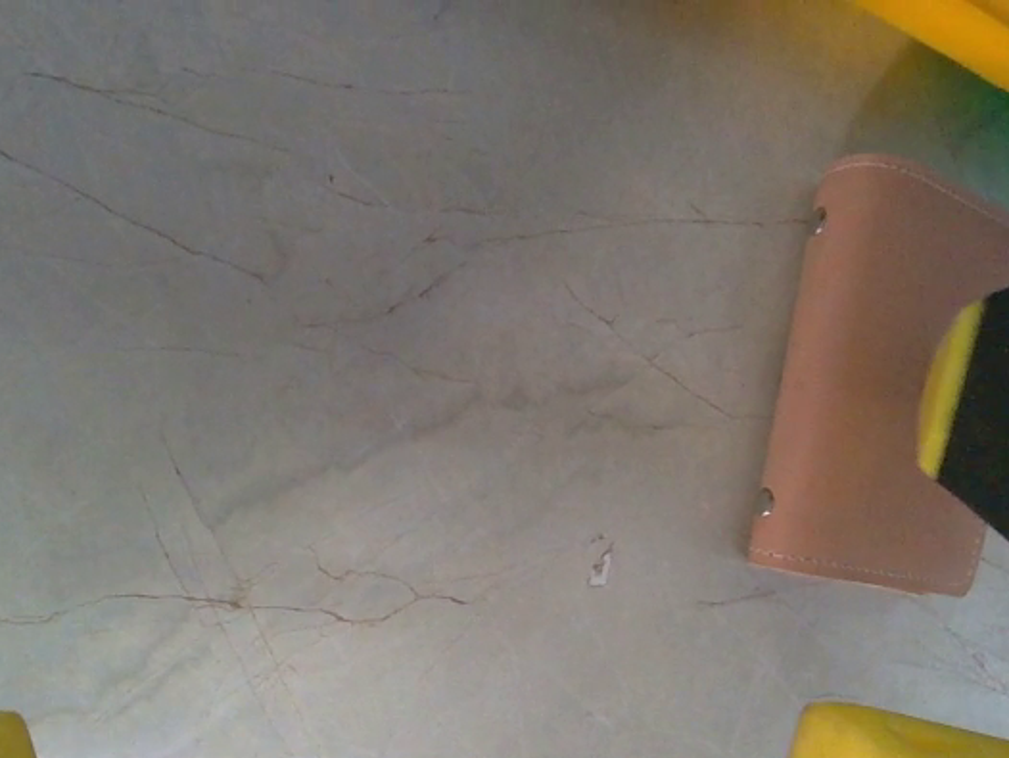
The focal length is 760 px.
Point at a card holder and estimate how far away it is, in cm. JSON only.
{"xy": [902, 250], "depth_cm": 18.5}
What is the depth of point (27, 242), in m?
0.140
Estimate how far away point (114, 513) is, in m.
0.147
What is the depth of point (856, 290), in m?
0.182
